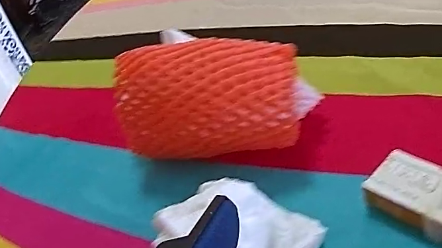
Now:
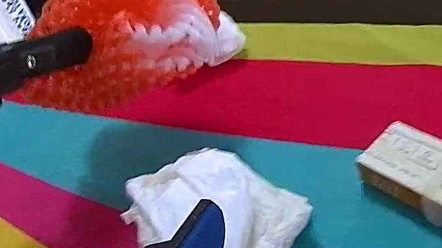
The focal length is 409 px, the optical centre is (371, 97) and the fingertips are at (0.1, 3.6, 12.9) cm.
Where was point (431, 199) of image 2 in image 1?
[430, 218]
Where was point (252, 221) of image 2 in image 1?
[271, 243]
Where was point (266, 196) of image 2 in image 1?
[282, 220]
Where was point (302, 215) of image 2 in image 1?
[316, 237]
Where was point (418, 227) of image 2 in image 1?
[419, 244]
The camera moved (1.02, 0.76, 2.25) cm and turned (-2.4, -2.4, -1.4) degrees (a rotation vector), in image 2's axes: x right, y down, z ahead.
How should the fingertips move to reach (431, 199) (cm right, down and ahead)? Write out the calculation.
Same point in image 1: (430, 218)
Lens distortion: too large to triangulate
Estimated depth ≈ 16.4 cm
Right of the camera = (x - centre x) · depth / focal length = (431 - 371) · 16.4 / 409 = 2.4 cm
Down from the camera = (y - centre y) · depth / focal length = (199 - 97) · 16.4 / 409 = 4.1 cm
From the fingertips = (right, down, depth) - fingertips = (2.4, 4.1, 16.4) - (0.1, 3.6, 12.9) = (2.3, 0.5, 3.5) cm
Between the fingers? no
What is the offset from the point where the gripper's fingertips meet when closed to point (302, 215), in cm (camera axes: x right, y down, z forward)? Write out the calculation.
Same point in image 1: (316, 237)
Lens distortion: small
Without the rotation = (316, 237) rotated by (2.4, 2.4, 1.4) degrees = (331, 216)
Parallax in x = 331 - 302 = 29 px
Pixels from centre = 331 - 371 = -40 px
Depth = (focal length · move right - pixels from centre · move ahead) / parallax = (409 · 1.02 - (-40) · 2.25) / 29 = (417.18 - (-90)) / 29 = 507.18 / 29 = 17.5 cm
Right of the camera ≈ -3.1 cm
Down from the camera ≈ 5.3 cm
From the fingertips = (right, down, depth) - fingertips = (-3.1, 5.3, 17.5) - (0.1, 3.6, 12.9) = (-3.2, 1.7, 4.6) cm
Between the fingers? no
